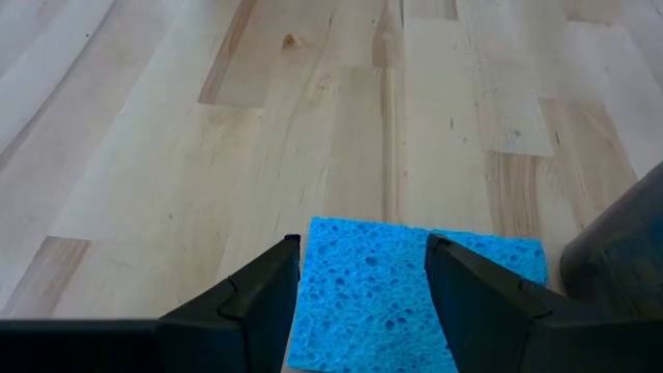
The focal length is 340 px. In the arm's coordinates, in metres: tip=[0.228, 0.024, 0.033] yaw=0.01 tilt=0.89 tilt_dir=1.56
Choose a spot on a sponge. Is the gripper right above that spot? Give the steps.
Sponge: at (383, 302)
Where the gripper would land: (357, 280)
Gap right in the picture: about 0.010 m
Gap up in the picture: about -0.009 m
Picture right, in the arm's axes = (cos(yaw), sin(yaw)) = (cos(0.01), sin(0.01)) = (1.000, 0.010)
Picture up, in the arm's axes = (-sin(yaw), cos(yaw)) = (-0.010, 1.000)
Move = gap right * picture right + gap up * picture up = 0.010 * (1.000, 0.010) + (-0.009) * (-0.010, 1.000) = (0.010, -0.009) m
New position = tip + move = (0.228, 0.024) + (0.010, -0.009) = (0.238, 0.015) m
Distance to move = sqrt(0.010^2 + (-0.009)^2) = 0.013 m
Lined up (within 0.02 m)? 0.013 < 0.02, so yes
